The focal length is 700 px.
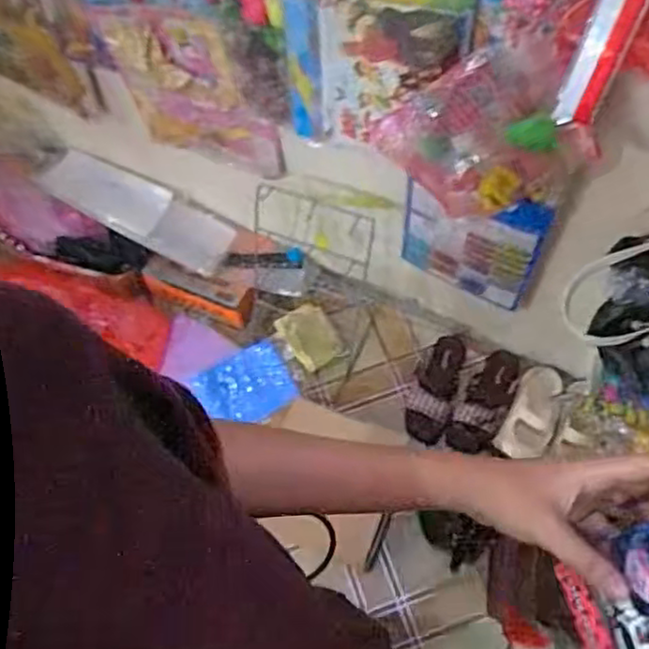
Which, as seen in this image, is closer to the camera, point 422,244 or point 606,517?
point 606,517

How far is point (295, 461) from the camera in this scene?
1.588ft

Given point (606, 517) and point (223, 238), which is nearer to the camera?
point (606, 517)

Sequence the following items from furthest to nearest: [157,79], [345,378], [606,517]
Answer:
[345,378], [157,79], [606,517]

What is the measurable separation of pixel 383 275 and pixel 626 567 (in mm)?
1180

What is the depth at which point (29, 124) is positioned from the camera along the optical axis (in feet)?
5.450

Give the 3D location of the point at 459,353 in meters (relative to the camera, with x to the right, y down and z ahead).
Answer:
(0.304, 0.065, 1.572)

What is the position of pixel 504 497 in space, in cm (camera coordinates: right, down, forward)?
(11.6, 11.1, 44.8)

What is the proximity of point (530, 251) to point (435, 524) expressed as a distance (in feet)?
1.846

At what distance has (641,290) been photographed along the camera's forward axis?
0.994 m

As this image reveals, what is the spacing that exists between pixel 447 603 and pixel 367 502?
3.193 ft

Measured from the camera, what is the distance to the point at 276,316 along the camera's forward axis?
1600 millimetres

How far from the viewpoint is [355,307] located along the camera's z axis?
5.421 ft

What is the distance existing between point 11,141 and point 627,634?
1.765 metres

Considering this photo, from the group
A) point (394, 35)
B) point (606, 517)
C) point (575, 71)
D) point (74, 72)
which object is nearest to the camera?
point (606, 517)

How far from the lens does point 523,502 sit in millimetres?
443

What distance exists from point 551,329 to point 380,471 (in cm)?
117.3

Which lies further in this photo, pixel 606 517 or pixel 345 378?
pixel 345 378

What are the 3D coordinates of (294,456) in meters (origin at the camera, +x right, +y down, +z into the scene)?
(-0.021, 0.092, 0.485)

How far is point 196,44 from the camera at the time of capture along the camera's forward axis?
1.163 meters

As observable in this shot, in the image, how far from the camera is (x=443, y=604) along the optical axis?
4.390 feet

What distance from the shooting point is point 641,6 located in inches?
22.65

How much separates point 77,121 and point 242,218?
427mm
